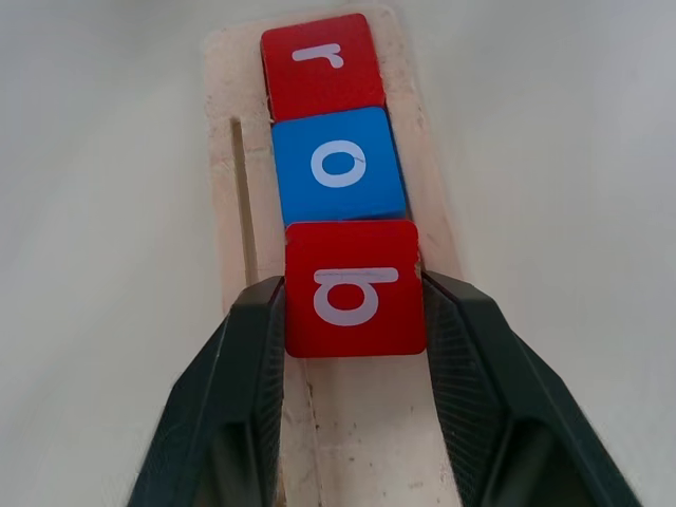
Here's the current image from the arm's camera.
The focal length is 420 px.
Quick sanity check: point 336,344 more than 3 in out from the camera? yes
Point 361,25 — depth? 4.8 in
Now find how far point 377,77 is from point 361,25. 0.7 in
What's the camera's distance to point 378,156? 4.3 in
Compute the depth of point 311,437 in camera coordinates. 3.9 in
Point 345,126 from point 378,156, distance? 0.5 in
how far away is point 336,344 from point 290,373 0.8 in
